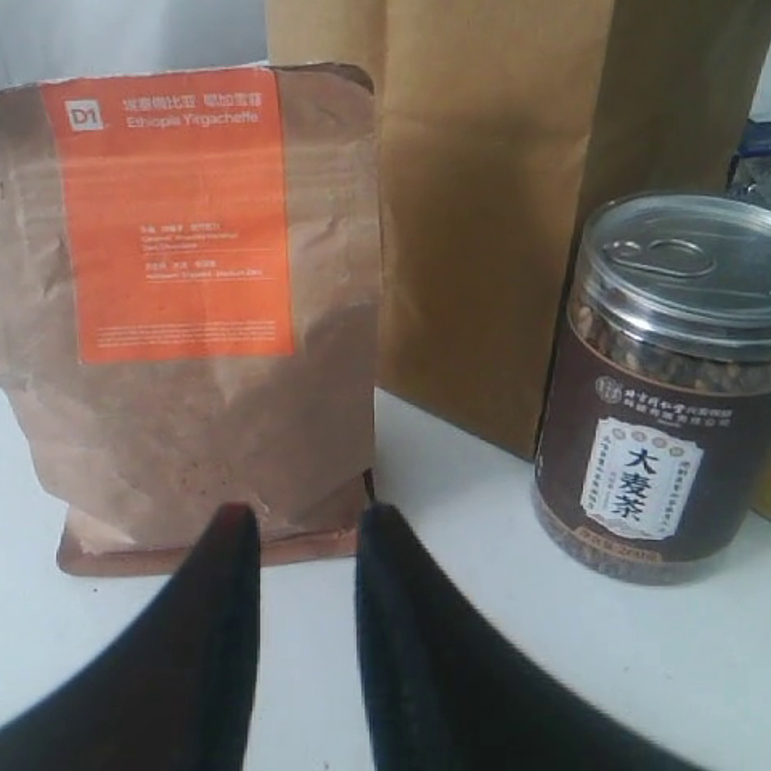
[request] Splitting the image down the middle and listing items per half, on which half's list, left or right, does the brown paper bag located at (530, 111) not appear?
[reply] left
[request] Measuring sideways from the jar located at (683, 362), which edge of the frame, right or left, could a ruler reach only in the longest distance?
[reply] left
